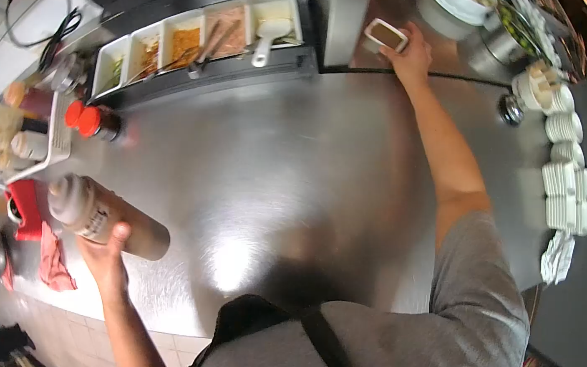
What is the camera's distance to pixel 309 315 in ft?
0.955

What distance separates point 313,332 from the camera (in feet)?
0.831

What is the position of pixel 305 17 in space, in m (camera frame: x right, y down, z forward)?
(0.025, -0.306, 0.400)

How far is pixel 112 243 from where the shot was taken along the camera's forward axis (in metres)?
0.241

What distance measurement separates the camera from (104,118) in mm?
465

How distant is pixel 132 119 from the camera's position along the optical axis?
1.539 feet

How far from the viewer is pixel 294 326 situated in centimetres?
27.4

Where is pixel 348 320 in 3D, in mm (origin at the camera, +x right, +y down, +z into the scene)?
(65, 153, 257)

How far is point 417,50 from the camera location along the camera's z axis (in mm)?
380

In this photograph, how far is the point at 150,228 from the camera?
0.333 m

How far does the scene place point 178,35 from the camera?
44.0 centimetres

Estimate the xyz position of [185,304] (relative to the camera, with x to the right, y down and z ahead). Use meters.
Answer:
(-0.217, 0.242, 0.446)
